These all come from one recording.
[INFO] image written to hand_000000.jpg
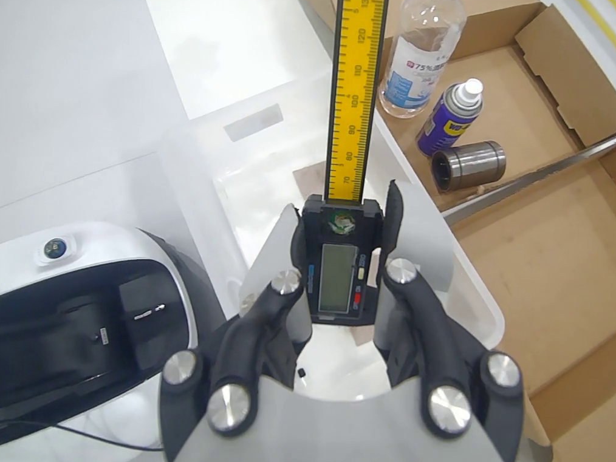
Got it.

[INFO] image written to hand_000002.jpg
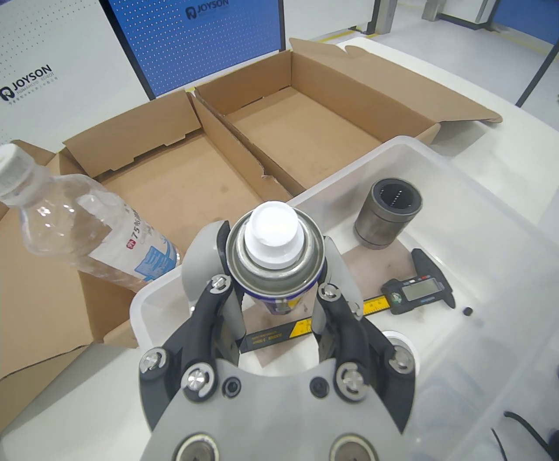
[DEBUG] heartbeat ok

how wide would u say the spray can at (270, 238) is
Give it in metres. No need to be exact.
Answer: 0.05 meters
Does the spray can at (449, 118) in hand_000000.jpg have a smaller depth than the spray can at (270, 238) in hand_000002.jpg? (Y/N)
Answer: N
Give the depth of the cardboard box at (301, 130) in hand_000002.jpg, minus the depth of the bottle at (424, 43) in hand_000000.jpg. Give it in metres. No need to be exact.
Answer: 0.09 meters
